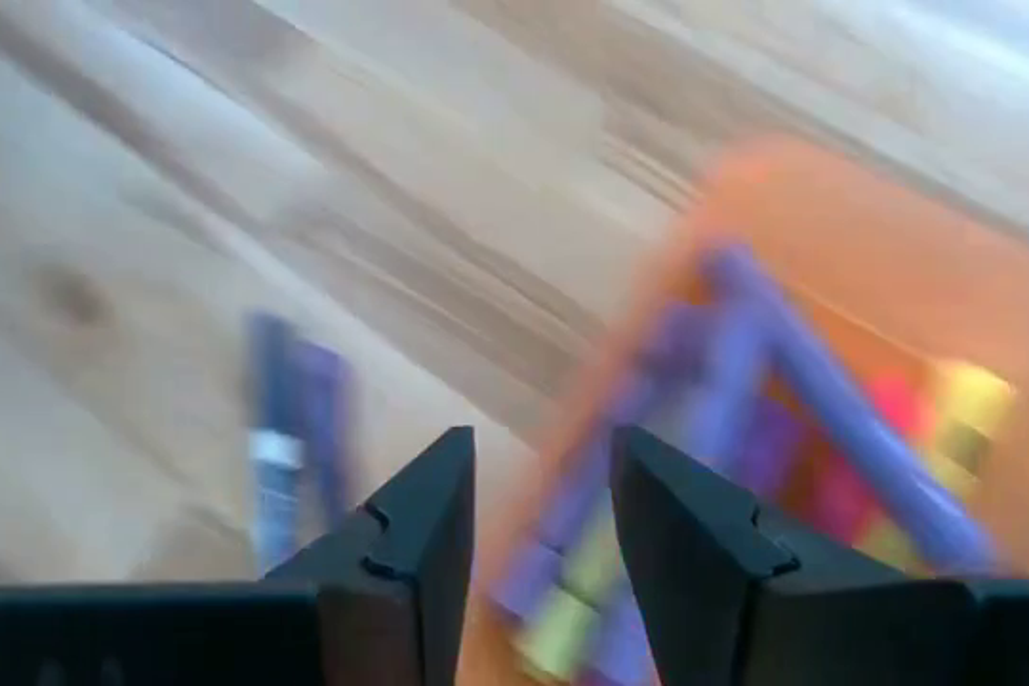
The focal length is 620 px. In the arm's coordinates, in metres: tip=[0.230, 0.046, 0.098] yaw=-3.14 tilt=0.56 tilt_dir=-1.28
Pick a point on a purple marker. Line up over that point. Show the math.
Purple marker: at (925, 507)
Going straight down, the gripper lands at: (575, 448)
Offset right in the image: about 0.103 m
Offset up in the image: about -0.017 m
Image right, in the arm's axes = (cos(yaw), sin(yaw)) = (cos(-3.14), sin(-3.14)) = (-1.000, -0.002)
Image up, in the arm's axes = (-sin(yaw), cos(yaw)) = (0.002, -1.000)
Move = offset right * image right + offset up * image up = 0.103 * (-1.000, -0.002) + (-0.017) * (0.002, -1.000) = (-0.103, 0.017) m
Goal = tip + move = (0.230, 0.046) + (-0.103, 0.017) = (0.127, 0.063) m
Distance to move = sqrt((-0.103)^2 + 0.017^2) = 0.104 m
Lined up before the move (within 0.02 m)? 0.104 >= 0.02, so no
